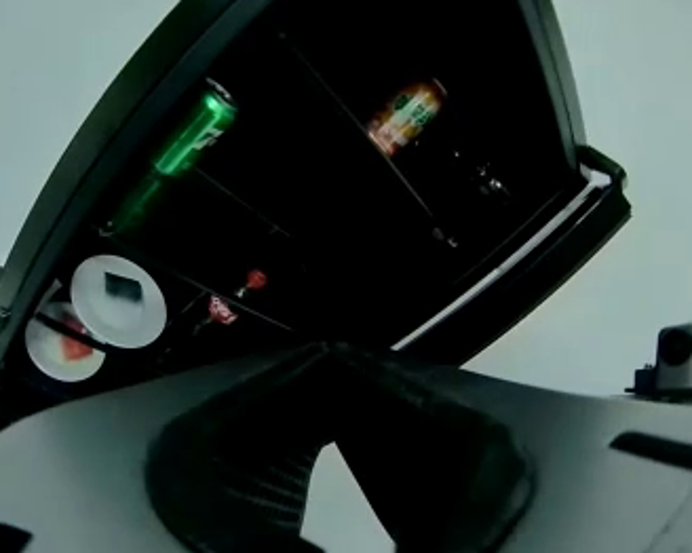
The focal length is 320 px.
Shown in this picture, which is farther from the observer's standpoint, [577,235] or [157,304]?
[157,304]

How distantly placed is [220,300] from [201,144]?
0.788ft

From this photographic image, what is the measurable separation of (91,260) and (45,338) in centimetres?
19.5

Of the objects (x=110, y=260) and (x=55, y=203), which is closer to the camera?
(x=55, y=203)

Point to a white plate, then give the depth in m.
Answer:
[119,298], 0.392 m

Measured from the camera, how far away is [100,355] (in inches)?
19.39

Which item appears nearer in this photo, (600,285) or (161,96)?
(161,96)

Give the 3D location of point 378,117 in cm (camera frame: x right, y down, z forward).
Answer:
(4.1, -18.4, 34.1)

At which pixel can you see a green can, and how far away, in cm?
(195, 131), 28.7 cm

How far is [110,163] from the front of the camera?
0.146 m

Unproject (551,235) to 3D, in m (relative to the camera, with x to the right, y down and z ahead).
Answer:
(0.213, -0.034, 0.303)

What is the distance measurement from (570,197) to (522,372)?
1.392ft

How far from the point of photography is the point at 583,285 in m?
0.555

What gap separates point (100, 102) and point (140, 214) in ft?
0.833

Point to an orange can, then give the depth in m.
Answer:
(408,115), 0.336 m

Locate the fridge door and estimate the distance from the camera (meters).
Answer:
(526, 288), 0.316 meters

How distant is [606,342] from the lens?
0.523 meters

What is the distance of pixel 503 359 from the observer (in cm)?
62.7

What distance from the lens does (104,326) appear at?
1.177 feet

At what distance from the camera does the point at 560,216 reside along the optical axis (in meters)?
0.301

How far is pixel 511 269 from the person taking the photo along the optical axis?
1.052 feet
